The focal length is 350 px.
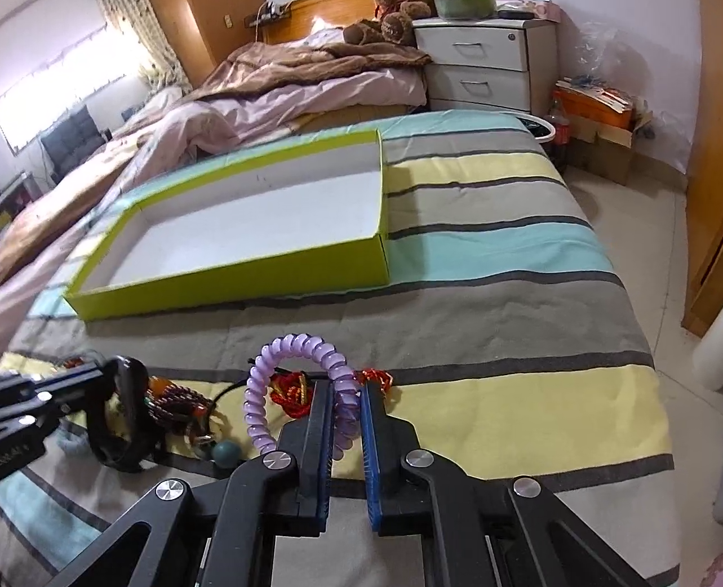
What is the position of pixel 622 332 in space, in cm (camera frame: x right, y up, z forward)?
(12.8, -1.7, 13.3)

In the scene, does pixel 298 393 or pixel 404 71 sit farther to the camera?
pixel 404 71

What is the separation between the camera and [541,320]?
14.9 cm

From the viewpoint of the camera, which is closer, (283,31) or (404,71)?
(404,71)

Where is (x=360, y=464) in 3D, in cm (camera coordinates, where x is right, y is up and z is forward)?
(0.0, -6.8, 12.6)

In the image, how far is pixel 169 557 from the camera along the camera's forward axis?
0.041 meters

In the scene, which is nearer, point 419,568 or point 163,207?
point 419,568

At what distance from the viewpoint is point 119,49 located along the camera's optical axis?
1742 mm

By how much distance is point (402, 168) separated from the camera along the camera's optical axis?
27.3 centimetres

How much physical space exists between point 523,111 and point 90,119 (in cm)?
273.8

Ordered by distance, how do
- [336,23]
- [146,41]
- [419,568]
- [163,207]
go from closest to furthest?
1. [419,568]
2. [163,207]
3. [336,23]
4. [146,41]

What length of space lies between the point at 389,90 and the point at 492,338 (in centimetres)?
103.3

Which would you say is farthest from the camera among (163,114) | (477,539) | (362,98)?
(163,114)

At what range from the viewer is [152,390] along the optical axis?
143 millimetres

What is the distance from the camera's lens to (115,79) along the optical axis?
6.118ft

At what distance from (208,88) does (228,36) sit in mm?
506

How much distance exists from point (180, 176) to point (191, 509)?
45.0 cm

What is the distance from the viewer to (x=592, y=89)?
88.9cm

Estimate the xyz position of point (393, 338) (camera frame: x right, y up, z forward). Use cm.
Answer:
(1.5, -2.1, 16.3)

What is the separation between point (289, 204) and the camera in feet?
0.896

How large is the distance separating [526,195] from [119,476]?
0.309m

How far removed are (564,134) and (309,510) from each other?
1.300 meters

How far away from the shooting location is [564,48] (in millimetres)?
898
